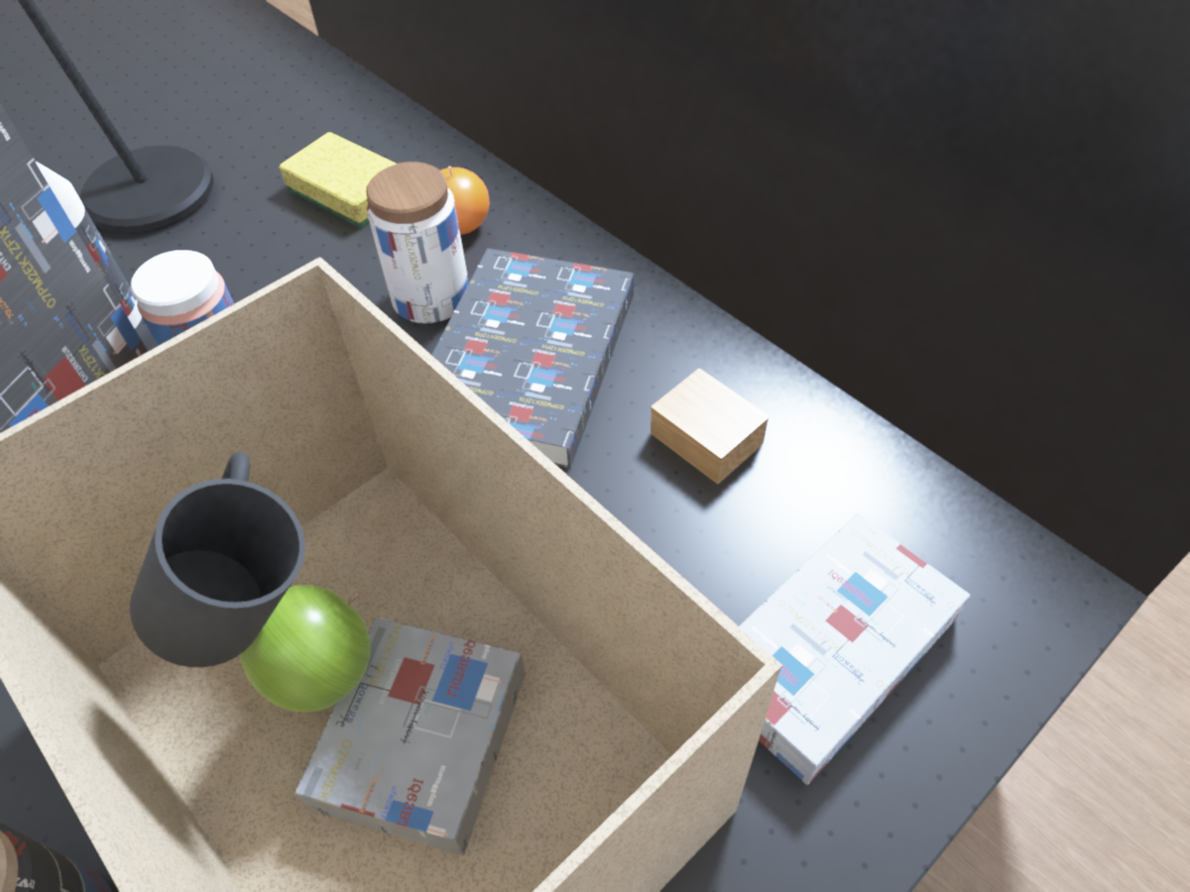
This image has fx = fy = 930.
How far away does the jar at pixel (417, 240) sit from the point where this was shot? Measure in millimetres. A rough figure will do. Use a full sentence. Measured from the camera, the jar at pixel (417, 240) is 777 millimetres away.
camera to the point at (1128, 508) distance pls
Measure in millimetres. A rough figure will do. Use a full sentence. Relative to the camera, the point at (1128, 508) sits at a depth of 900 millimetres.
What is the distance between the book at pixel (537, 343) and the mug at pixel (217, 562), measured point to point? Measure in millimetres. A rough figure will do. Use a full sentence. The book at pixel (537, 343) and the mug at pixel (217, 562) sit about 340 millimetres from each other.
What depth would a depth sensor at the camera report for the box at pixel (846, 639)? Measure in millimetres. A rough figure will do. Use a full sentence. In camera coordinates, the box at pixel (846, 639) has a depth of 617 millimetres.
How far does the point at (1040, 587) lie from the point of view of this shot? Measure in millimetres. A rough figure will do. Use a full sentence. The point at (1040, 587) lies at roughly 678 millimetres from the camera.
Guess how far the mug at pixel (217, 562) is from the lens. Measure in millimetres. A rough figure will do. Use a full sentence. The mug at pixel (217, 562) is at a depth of 559 millimetres.
How much extra depth does the point at (162, 165) have over the point at (1136, 22)? Measure in millimetres. A rough figure will do. Use a full sentence. The depth offset of the point at (162, 165) relative to the point at (1136, 22) is 339 millimetres.
Say which is nearer to the lens: the point at (447, 13) or the book at pixel (537, 343). Use a full sentence. Looking at the point at (447, 13) and the book at pixel (537, 343), the camera sits closer to the book at pixel (537, 343).
